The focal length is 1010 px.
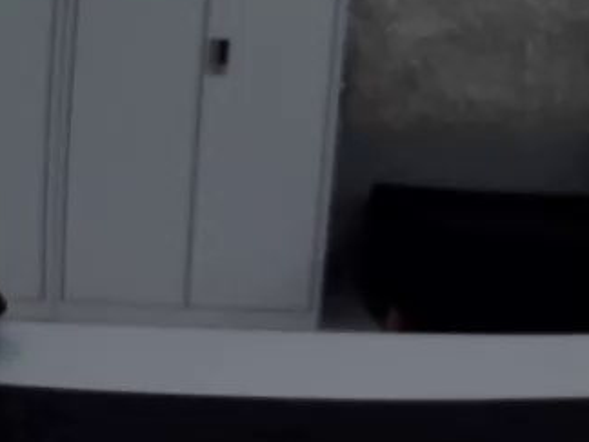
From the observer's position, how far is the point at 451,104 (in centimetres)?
420.2

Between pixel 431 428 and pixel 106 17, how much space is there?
9.220 ft

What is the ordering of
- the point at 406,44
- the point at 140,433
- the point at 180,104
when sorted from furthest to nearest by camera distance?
the point at 406,44 > the point at 180,104 > the point at 140,433

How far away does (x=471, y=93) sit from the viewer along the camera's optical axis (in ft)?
13.796

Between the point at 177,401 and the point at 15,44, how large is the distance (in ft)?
9.081

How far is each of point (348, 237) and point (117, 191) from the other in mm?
1133

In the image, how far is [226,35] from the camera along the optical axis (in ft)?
11.379

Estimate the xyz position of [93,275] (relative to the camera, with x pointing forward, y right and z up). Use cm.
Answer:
(360.2, -73.3, -19.8)

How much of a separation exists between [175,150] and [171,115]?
124 millimetres

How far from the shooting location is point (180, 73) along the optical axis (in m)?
3.477

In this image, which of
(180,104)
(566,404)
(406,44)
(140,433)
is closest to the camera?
(140,433)

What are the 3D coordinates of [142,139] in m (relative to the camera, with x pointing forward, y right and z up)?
(3.513, -0.537, 0.290)

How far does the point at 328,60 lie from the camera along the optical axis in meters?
3.531

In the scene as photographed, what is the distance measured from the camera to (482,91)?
4212 mm

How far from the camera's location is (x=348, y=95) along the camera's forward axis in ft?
13.556

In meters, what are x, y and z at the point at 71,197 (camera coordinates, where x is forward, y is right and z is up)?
(3.526, -0.798, 0.086)

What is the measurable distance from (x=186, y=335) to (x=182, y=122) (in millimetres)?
2456

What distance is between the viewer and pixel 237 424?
82.7 centimetres

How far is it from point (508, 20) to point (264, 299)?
5.273ft

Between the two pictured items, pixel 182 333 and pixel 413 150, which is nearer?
pixel 182 333

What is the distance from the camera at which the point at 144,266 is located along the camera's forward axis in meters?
3.620

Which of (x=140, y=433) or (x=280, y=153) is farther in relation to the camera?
(x=280, y=153)
